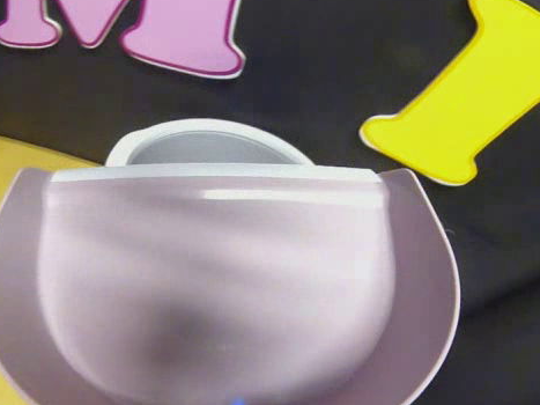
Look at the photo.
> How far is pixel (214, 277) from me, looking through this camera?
Roughly 6.6 inches.
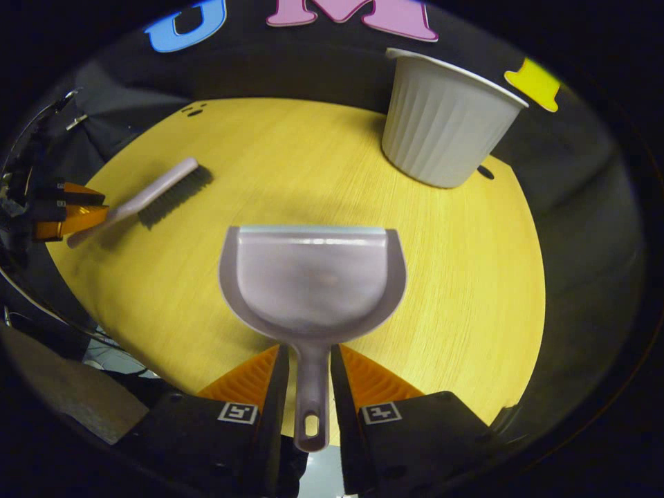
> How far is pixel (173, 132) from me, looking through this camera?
Roughly 15.0 inches.
